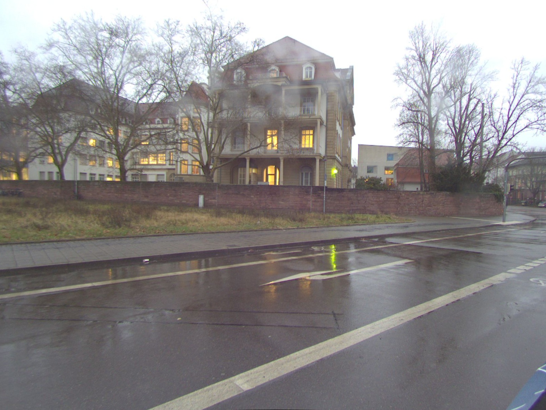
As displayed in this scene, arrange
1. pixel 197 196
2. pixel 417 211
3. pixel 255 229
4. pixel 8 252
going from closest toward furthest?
1. pixel 8 252
2. pixel 255 229
3. pixel 417 211
4. pixel 197 196

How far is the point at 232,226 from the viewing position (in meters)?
14.1

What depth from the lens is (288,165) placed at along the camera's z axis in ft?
145

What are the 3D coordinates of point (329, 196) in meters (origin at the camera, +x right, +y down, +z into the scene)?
(5.11, -0.75, 30.50)

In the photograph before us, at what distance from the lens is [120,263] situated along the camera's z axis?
793 centimetres

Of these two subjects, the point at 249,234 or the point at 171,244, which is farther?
the point at 249,234

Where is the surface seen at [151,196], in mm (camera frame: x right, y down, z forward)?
(-12691, -857, 35553)

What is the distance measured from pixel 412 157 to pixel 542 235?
42056mm

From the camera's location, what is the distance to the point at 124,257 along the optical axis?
8045 millimetres

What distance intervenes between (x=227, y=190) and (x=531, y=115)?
29017 millimetres

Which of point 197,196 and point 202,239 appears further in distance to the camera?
point 197,196

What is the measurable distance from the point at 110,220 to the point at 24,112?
116 ft

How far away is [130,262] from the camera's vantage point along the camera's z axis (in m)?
8.00

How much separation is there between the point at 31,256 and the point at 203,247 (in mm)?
3970

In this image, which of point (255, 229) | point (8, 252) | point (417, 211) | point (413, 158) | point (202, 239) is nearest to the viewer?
point (8, 252)

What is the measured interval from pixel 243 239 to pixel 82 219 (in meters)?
5.96

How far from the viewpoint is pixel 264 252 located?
9.93 m

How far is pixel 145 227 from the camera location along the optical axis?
41.5 feet

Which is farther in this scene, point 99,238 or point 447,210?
point 447,210

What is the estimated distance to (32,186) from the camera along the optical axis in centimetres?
4455

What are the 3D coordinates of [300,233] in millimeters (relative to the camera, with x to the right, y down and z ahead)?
(1101, 1096, 13497)

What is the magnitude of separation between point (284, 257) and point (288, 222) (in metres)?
7.82

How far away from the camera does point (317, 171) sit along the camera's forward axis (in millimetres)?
40168
